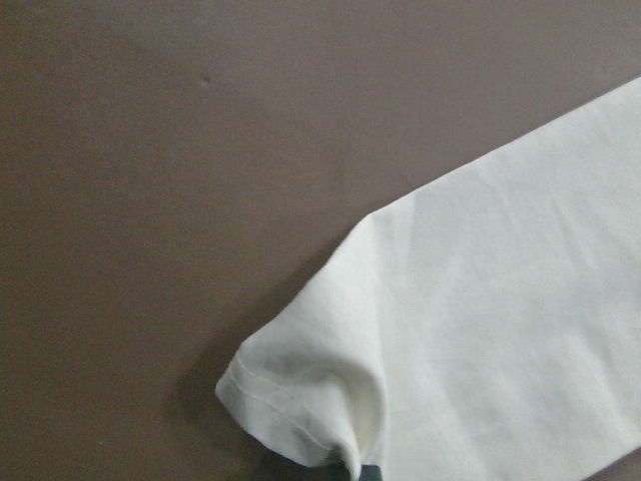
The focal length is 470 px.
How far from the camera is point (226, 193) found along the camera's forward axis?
0.18 meters

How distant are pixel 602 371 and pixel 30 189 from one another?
0.23 meters

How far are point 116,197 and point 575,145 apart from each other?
0.19 metres

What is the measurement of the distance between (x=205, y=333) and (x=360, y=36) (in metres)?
0.14

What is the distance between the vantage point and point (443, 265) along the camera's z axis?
18.5 cm

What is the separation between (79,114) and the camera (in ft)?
0.62

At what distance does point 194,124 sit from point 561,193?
15.2 centimetres

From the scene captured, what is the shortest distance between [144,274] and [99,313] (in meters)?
0.02

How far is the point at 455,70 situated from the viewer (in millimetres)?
196

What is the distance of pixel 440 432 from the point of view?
177 mm

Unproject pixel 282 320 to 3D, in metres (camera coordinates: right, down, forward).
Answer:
(-0.014, 0.028, 0.168)

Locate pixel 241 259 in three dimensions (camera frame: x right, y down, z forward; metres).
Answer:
(-0.031, 0.006, 0.181)

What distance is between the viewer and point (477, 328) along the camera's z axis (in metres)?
0.18

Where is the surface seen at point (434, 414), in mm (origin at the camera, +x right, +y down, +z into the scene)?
(43, 65, 178)

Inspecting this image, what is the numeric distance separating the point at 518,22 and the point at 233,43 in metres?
0.12

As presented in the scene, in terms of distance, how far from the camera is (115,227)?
181mm

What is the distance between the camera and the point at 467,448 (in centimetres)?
17.6

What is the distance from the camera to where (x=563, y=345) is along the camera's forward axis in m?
0.18
